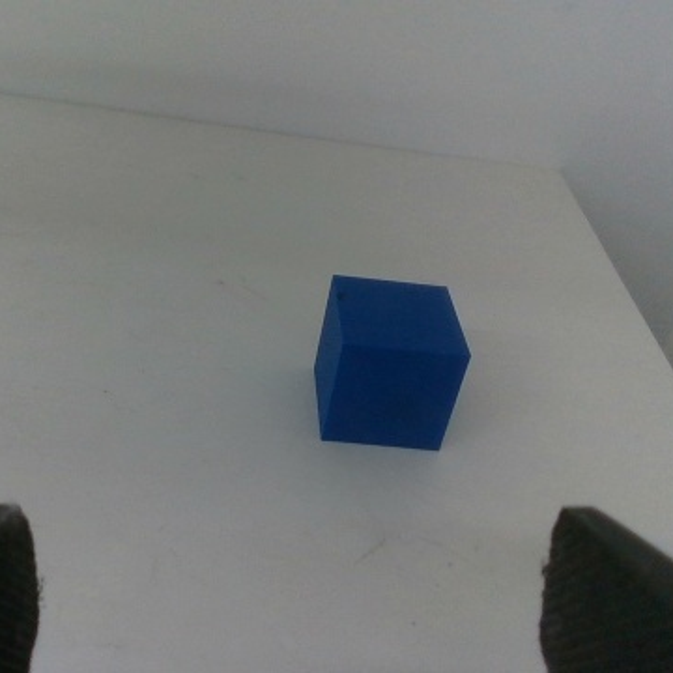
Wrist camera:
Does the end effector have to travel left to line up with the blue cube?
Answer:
Nope
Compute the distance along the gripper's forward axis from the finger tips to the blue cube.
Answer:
20.6 cm
